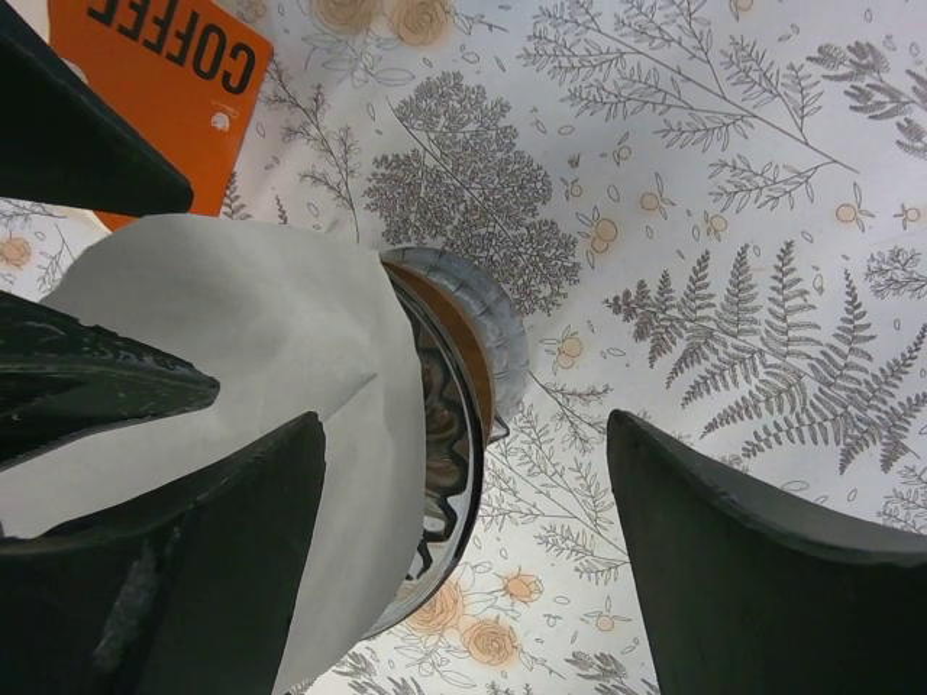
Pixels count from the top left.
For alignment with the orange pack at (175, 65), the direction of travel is left.
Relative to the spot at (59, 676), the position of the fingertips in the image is higher.
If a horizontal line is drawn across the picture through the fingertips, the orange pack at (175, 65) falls above it.
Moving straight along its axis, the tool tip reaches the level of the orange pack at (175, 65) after 0.179 metres.
